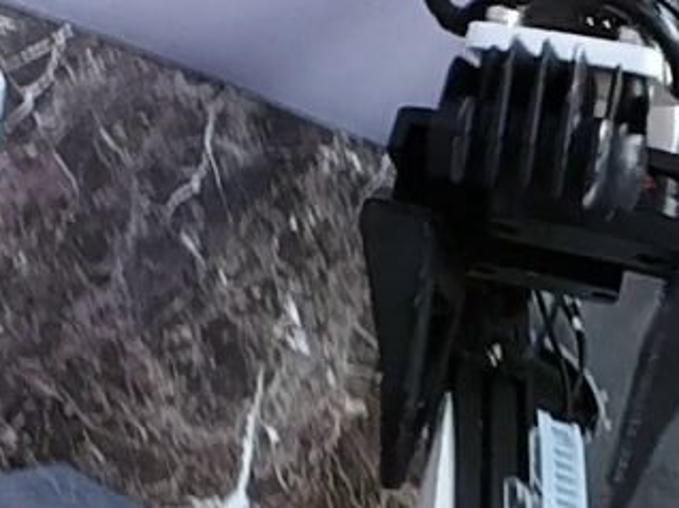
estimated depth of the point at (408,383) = 20 centimetres
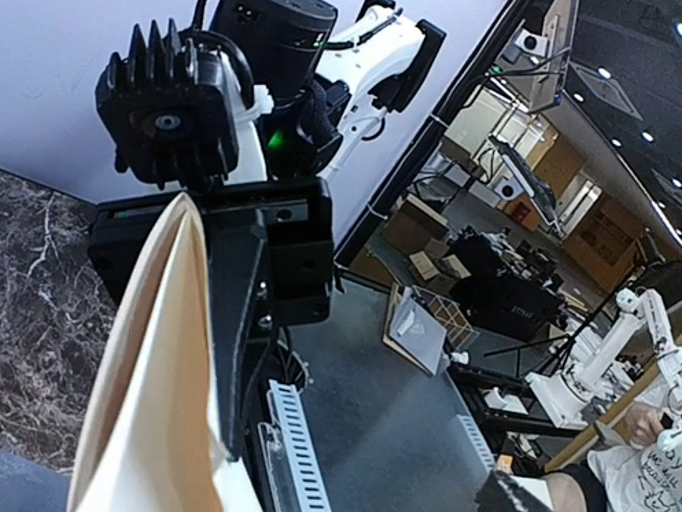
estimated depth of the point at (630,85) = 413 centimetres
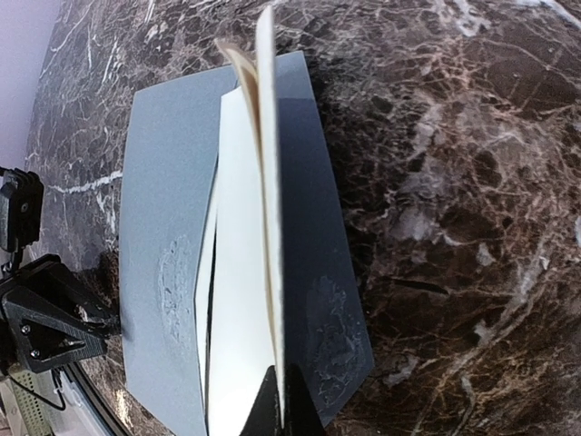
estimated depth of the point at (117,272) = 20 centimetres
